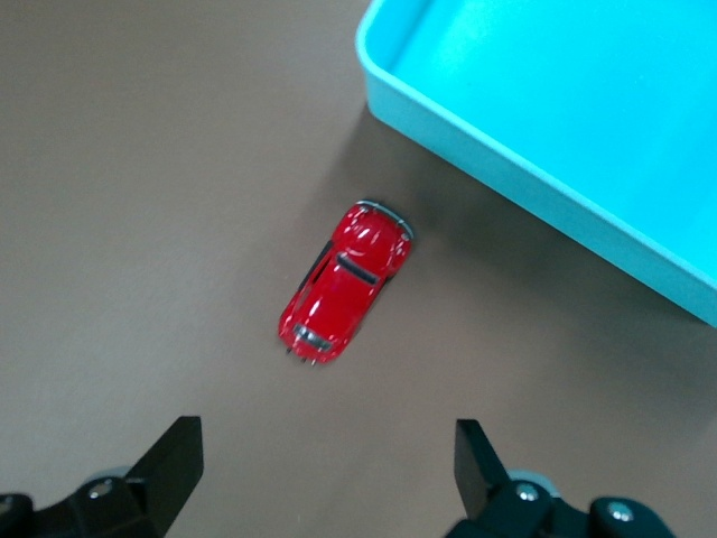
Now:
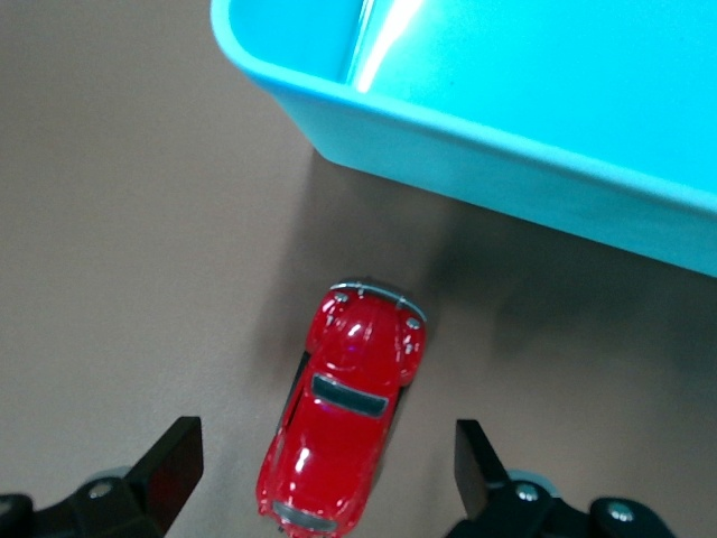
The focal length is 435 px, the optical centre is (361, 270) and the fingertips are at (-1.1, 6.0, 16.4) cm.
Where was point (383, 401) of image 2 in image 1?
[376, 279]
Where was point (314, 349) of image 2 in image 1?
[338, 238]
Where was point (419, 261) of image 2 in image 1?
[418, 199]
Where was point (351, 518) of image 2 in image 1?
[336, 349]
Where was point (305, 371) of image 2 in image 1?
[330, 251]
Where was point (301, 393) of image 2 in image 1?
[328, 262]
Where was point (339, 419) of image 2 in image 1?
[348, 281]
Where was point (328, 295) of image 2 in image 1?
[354, 207]
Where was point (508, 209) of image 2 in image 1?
[484, 178]
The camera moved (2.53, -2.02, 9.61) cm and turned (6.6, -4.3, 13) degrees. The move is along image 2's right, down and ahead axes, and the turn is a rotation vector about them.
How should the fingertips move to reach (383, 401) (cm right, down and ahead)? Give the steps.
Match in image 1: (376, 279)
Lens distortion: small
Corrected for the turn = (376, 279) rotated by (-6.6, 4.3, -13) degrees = (416, 322)
Disparity in y = 322 - 401 = -79 px
Pixels from centre = 322 - 270 = 52 px
Depth = (focal length · move down - pixels from centre · move ahead) / disparity = (435 · (-2.02) - 52 · 9.61) / (-79) = (-878.7 - 499.72) / (-79) = -1378.42 / (-79) = 17.4 cm
Right of the camera = (x - centre x) · depth / focal length = (383 - 361) · 17.4 / 435 = 0.9 cm
Down from the camera = (y - centre y) · depth / focal length = (401 - 270) · 17.4 / 435 = 5.2 cm
Offset = (right, down, depth) - fingertips = (0.9, 5.2, 17.4) - (-1.1, 6.0, 16.4) = (2.0, -0.8, 1.0) cm
Would the fingertips close on that exact spot? maybe
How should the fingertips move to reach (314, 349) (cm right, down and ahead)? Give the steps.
Match in image 1: (338, 238)
Lens distortion: small
Corrected for the turn = (338, 238) rotated by (-6.6, 4.3, -13) degrees = (370, 290)
Disparity in y = 290 - 349 = -59 px
Pixels from centre = 290 - 270 = 20 px
Depth = (focal length · move down - pixels from centre · move ahead) / disparity = (435 · (-2.02) - 20 · 9.61) / (-59) = (-878.7 - 192.2) / (-59) = -1070.9 / (-59) = 18.2 cm
Right of the camera = (x - centre x) · depth / focal length = (314 - 361) · 18.2 / 435 = -2.0 cm
Down from the camera = (y - centre y) · depth / focal length = (349 - 270) · 18.2 / 435 = 3.3 cm
Offset = (right, down, depth) - fingertips = (-2.0, 3.3, 18.2) - (-1.1, 6.0, 16.4) = (-0.9, -2.7, 1.8) cm
Would the fingertips close on that exact spot? no
